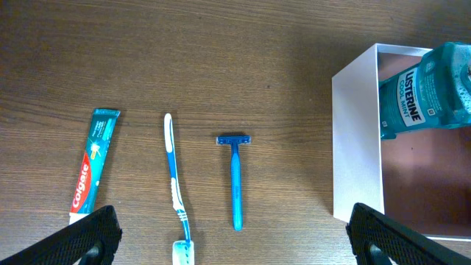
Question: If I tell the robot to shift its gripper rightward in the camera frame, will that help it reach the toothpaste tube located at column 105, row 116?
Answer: no

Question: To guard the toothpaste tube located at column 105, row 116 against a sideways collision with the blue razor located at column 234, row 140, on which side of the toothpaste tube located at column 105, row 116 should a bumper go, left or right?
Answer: right

